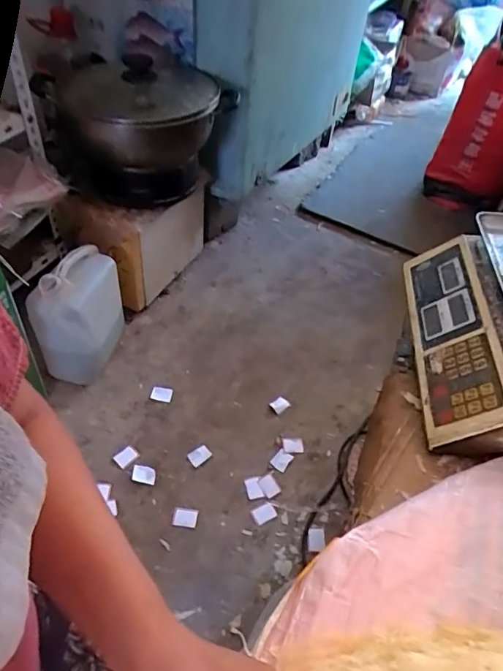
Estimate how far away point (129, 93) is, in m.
1.009
